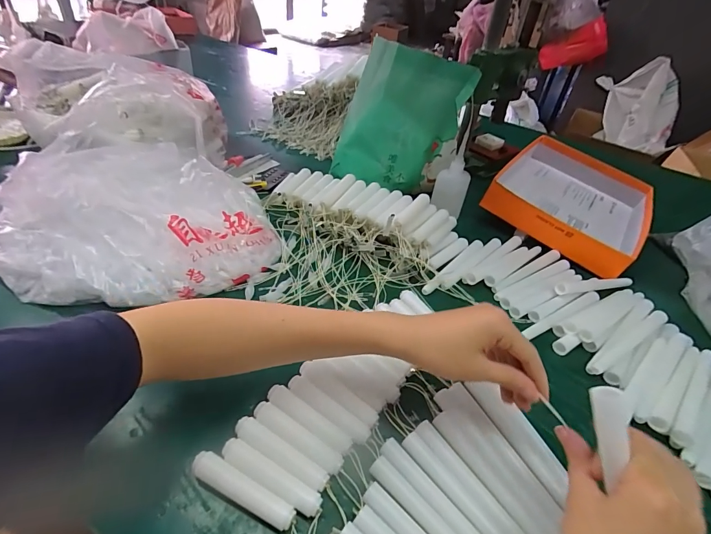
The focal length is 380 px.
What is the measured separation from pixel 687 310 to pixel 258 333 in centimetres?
53.2

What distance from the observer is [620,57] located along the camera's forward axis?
172.5cm

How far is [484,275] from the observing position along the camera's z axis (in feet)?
1.704

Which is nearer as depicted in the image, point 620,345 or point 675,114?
point 620,345

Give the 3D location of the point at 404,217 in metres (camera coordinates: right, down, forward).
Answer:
(0.069, -0.070, 0.538)

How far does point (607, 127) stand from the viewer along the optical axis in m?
1.961

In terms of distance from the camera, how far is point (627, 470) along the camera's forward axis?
0.222 meters

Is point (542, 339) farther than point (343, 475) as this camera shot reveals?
Yes

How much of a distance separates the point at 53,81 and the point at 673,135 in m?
2.321

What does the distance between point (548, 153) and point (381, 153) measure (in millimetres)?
375

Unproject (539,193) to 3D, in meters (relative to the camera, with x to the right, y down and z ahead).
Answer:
(0.338, -0.135, 0.699)

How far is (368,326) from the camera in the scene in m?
0.303

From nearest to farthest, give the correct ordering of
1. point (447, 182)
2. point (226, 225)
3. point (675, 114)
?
point (226, 225) < point (447, 182) < point (675, 114)

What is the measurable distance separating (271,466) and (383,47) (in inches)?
23.54

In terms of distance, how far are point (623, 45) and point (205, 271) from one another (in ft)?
6.819

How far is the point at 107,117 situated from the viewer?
1.979ft

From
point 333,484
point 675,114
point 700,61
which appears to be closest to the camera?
point 333,484

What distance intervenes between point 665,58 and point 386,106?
1.713 m

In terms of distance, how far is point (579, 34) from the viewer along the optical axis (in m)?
1.735

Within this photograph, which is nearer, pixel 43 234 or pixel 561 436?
pixel 561 436

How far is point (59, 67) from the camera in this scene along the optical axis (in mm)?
666

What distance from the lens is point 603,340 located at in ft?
1.440

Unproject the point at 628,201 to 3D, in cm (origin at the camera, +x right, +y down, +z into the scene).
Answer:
(52.7, -12.6, 73.3)
